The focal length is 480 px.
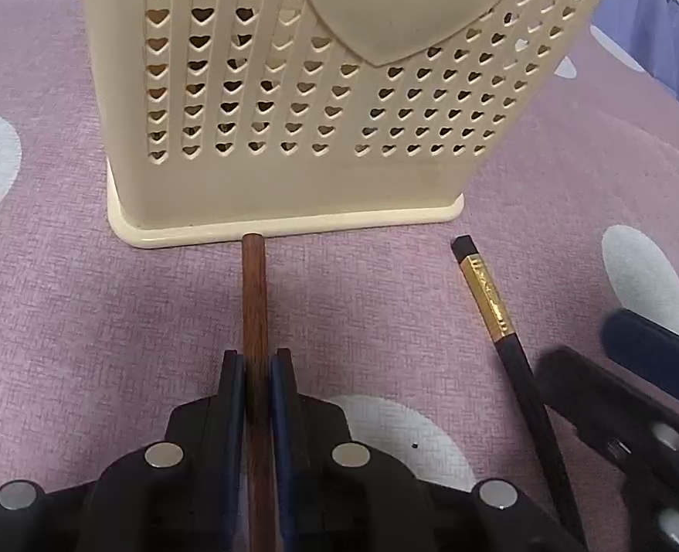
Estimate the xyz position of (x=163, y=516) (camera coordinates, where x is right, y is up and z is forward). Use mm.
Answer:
(-27, -40, 67)

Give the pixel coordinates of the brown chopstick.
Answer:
(254, 298)

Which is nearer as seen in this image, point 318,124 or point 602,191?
point 318,124

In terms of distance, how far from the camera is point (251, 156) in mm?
123

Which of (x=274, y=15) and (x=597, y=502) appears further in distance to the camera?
(x=597, y=502)

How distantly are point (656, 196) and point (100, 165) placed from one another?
31.0 cm

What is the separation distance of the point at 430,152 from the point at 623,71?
14.01 inches

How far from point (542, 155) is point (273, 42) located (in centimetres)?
18.5

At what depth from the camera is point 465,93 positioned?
0.126 m

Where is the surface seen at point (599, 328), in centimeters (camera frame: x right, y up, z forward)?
(11.2, -2.4, 18.0)

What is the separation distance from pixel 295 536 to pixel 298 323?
0.263ft

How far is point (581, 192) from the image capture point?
0.224m

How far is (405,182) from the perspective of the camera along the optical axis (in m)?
0.156

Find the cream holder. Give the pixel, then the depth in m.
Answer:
[225, 50], 0.089 m

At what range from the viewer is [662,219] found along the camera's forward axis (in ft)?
0.795

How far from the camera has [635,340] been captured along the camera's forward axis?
13.9 cm

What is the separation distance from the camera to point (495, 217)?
7.61 inches

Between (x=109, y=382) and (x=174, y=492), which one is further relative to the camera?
(x=109, y=382)

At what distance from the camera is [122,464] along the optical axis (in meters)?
0.073
